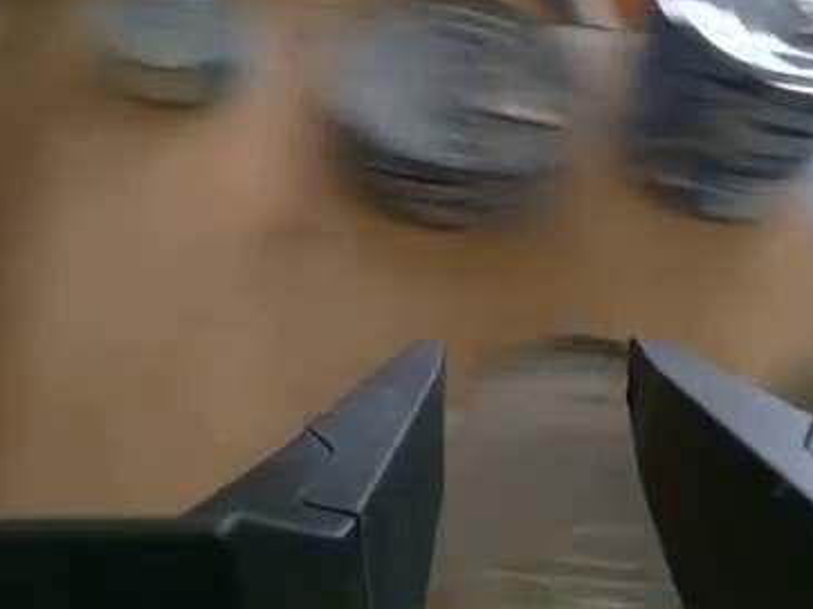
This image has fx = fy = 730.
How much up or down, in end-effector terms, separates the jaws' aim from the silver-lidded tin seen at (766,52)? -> Up: 1.3 inches.
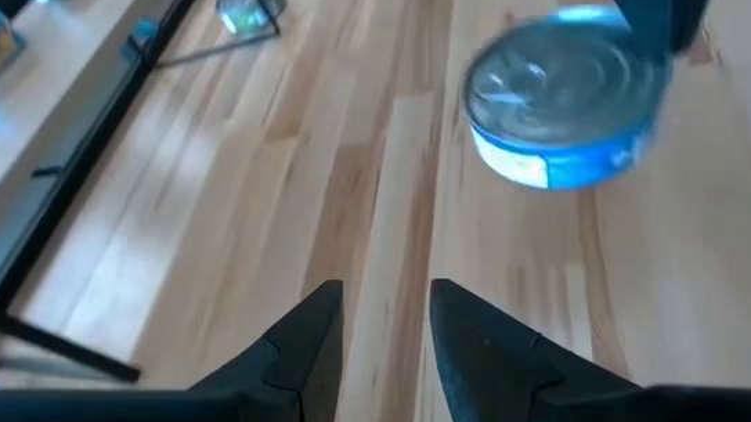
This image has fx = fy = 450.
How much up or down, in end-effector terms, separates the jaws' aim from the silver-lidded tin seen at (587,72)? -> Up: 2.0 inches.
